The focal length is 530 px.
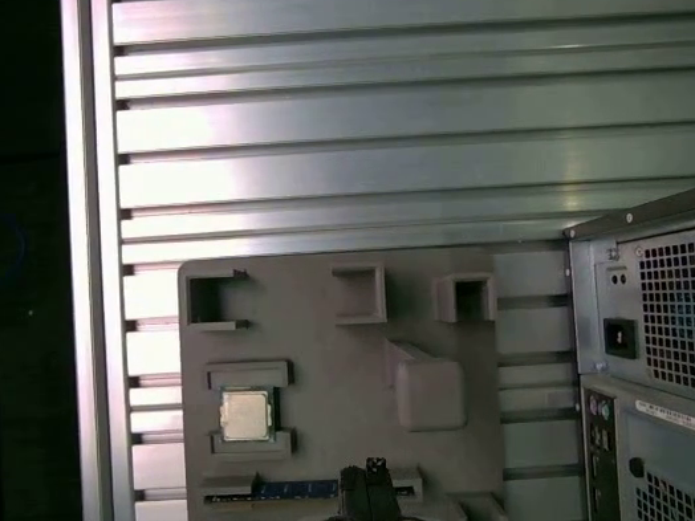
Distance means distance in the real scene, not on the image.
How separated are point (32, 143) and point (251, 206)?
1.113 metres

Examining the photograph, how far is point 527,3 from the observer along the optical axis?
388 millimetres

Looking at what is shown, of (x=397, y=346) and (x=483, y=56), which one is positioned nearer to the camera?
(x=397, y=346)

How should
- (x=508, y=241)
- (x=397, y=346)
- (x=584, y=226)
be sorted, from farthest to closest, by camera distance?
(x=508, y=241)
(x=584, y=226)
(x=397, y=346)

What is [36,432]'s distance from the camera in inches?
46.09

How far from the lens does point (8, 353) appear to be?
1.186 metres

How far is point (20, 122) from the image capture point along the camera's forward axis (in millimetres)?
1229

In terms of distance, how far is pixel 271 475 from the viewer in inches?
13.88

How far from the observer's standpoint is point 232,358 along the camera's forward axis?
0.359 metres

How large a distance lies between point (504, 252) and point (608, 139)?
111mm

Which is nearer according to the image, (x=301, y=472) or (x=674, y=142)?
(x=301, y=472)

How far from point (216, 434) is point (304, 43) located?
0.282 metres

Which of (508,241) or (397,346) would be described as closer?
(397,346)

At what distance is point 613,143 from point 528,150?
0.062 m

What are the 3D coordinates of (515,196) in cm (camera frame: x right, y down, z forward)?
(11.9, -4.5, 37.8)

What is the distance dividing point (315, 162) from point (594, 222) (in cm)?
18.9

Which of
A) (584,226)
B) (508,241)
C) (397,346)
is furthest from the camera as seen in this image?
(508,241)

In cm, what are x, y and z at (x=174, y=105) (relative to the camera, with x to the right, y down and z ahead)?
(-12.5, -11.2, 38.0)

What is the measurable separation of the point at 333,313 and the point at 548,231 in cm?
16.3

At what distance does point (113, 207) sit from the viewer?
14.65 inches

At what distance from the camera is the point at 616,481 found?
0.316 metres

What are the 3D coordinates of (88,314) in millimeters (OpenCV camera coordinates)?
(-185, 39, 366)

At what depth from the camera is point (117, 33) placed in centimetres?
38.3
